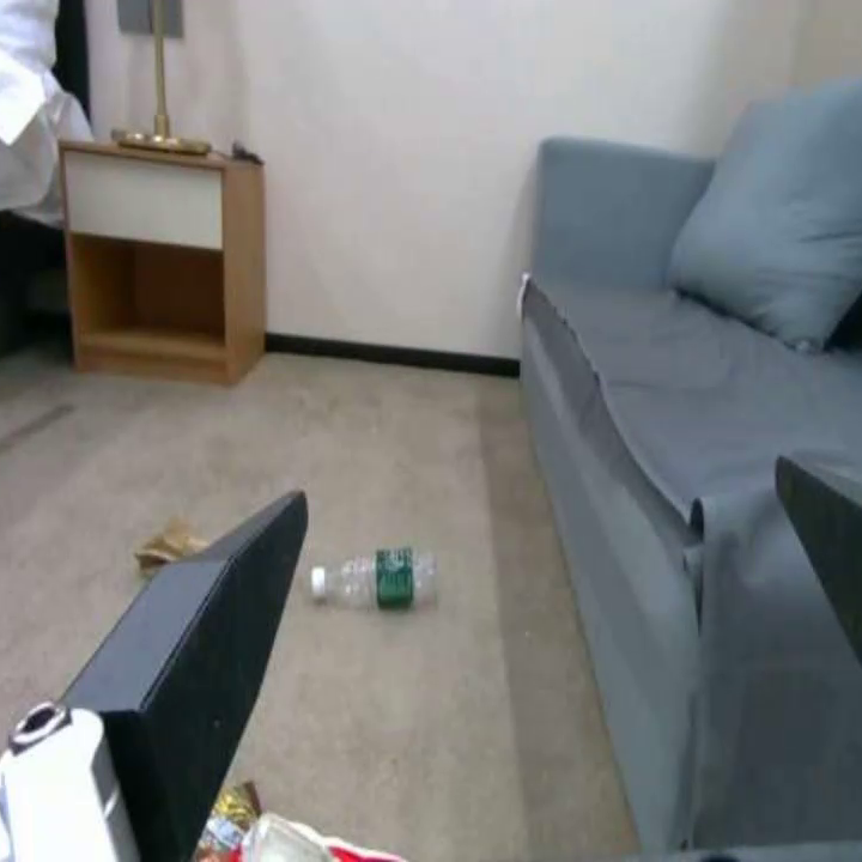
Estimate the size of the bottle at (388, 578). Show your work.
True size ≈ 18.0 cm
Edges: (311, 578), (435, 578)
Size in the image = 435 - 311 = 124 px
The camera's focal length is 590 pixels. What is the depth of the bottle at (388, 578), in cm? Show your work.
Distance = focal length · true size / size in the image = 590 · 18.0 / 124 = 85.6 cm
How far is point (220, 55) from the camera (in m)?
1.69
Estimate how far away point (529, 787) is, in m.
0.65
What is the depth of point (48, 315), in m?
1.80
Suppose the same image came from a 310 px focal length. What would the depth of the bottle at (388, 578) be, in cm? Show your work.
Distance = focal length · true size / size in the image = 310 · 18.0 / 124 = 45.0 cm
